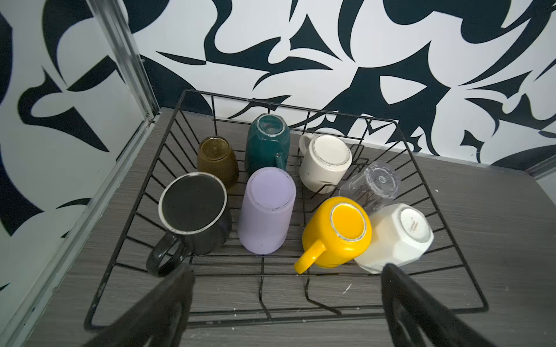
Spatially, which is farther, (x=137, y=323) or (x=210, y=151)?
(x=210, y=151)

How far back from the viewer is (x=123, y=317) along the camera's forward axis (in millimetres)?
63

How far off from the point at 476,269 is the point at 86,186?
804 millimetres

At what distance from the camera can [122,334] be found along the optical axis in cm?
5.7

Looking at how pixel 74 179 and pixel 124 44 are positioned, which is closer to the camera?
pixel 74 179

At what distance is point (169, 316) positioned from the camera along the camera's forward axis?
8.0 centimetres

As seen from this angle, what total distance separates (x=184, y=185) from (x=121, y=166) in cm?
29.6

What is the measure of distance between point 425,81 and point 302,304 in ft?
1.690

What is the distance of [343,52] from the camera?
409 mm

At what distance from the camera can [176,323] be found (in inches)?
3.27

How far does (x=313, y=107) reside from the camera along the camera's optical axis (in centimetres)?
50.9

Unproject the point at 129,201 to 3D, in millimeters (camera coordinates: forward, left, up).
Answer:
(345, 275, -58)

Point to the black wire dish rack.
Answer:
(289, 105)

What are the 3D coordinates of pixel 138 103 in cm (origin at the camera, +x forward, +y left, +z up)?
(47.7, 35.8, 14.6)

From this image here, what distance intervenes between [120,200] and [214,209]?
22.7 centimetres

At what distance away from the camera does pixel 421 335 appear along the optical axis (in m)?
0.075

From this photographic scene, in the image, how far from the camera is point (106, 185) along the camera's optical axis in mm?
407

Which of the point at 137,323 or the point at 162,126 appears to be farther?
the point at 162,126
